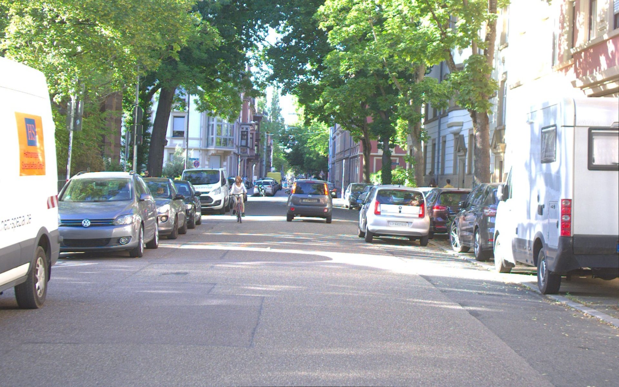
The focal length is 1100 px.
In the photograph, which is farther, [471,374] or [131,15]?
[131,15]

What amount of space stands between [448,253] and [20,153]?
50.1 ft

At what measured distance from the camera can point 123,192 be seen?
74.2 feet

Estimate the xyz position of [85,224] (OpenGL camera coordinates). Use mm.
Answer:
(-3884, -615, -19324)

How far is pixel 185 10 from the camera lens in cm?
2458

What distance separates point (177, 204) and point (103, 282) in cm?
1126

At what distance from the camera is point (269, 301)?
13.2 meters

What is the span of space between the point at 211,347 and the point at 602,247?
287 inches

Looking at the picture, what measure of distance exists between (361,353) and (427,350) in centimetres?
78

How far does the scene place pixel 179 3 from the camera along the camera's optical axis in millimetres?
26223

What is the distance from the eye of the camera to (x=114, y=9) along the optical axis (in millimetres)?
22810

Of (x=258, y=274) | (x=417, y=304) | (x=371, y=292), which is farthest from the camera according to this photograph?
(x=258, y=274)

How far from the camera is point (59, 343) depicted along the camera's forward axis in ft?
31.9

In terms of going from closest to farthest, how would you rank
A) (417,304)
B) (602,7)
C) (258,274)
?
(417,304) < (258,274) < (602,7)

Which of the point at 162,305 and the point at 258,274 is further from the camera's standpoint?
the point at 258,274

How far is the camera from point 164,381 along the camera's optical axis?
808 centimetres

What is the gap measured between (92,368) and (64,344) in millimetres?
1153

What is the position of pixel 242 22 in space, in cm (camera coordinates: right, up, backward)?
(-337, 863, -5737)

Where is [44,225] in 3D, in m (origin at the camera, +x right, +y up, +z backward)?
(-2.84, -0.39, -11.91)

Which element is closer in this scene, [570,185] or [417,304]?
[417,304]

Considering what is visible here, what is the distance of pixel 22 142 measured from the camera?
11084mm

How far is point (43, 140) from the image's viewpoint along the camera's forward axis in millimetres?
12075

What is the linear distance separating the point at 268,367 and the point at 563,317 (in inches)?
232
